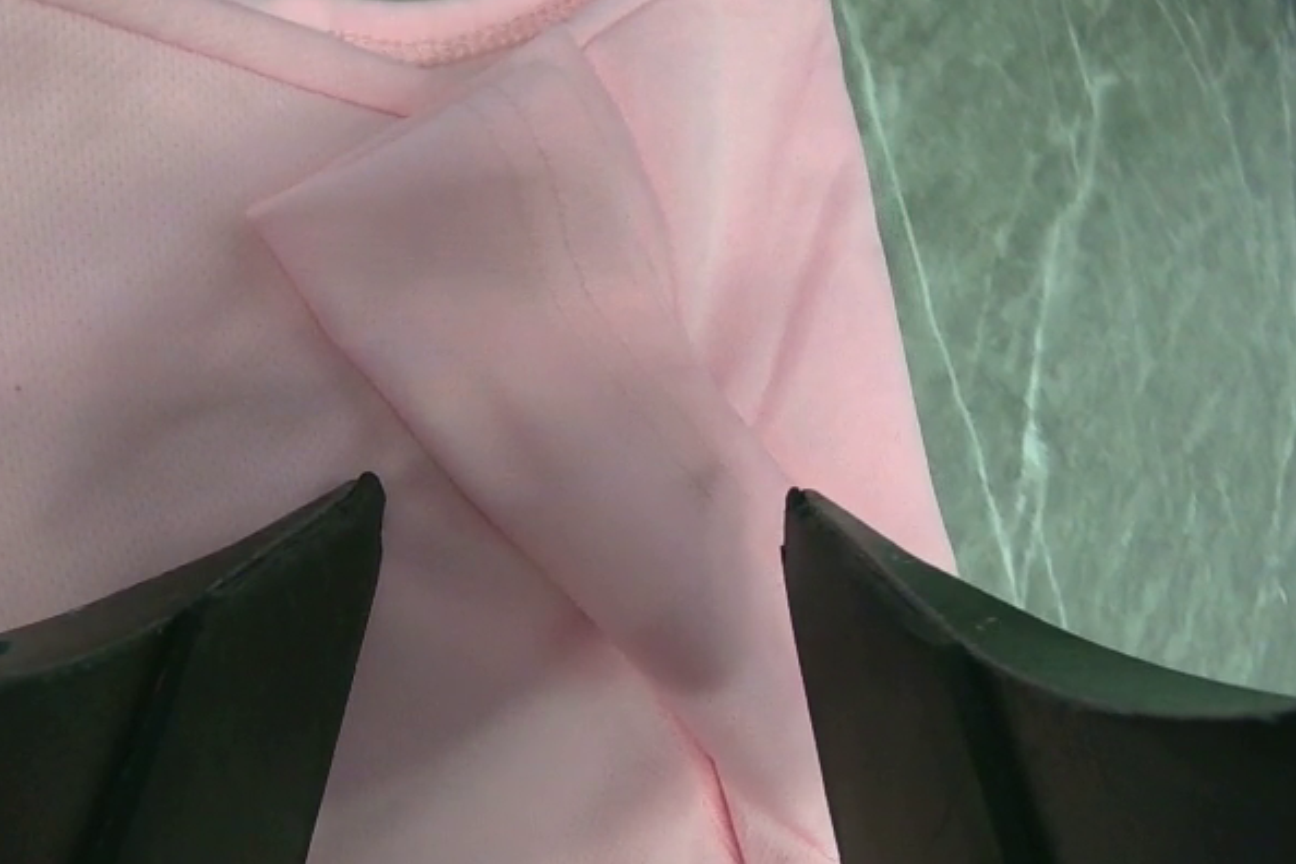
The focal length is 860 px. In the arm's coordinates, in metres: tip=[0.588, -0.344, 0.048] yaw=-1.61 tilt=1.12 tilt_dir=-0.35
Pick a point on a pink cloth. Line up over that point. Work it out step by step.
Pink cloth: pixel (520, 249)
Where the gripper would land: (551, 505)
Offset right in the image: about -0.012 m
Offset up in the image: about 0.045 m
Image right, in the arm's axes = (cos(yaw), sin(yaw)) = (cos(-1.61), sin(-1.61)) = (-0.039, -0.999)
Image up, in the arm's axes = (-sin(yaw), cos(yaw)) = (0.999, -0.039)
Move = offset right * image right + offset up * image up = -0.012 * (-0.039, -0.999) + 0.045 * (0.999, -0.039) = (0.045, 0.010) m
New position = tip + move = (0.588, -0.344) + (0.045, 0.010) = (0.633, -0.334) m
Distance to move = sqrt(0.045^2 + 0.010^2) = 0.046 m
Lined up already (within 0.02 m)? 0.046 >= 0.02, so no
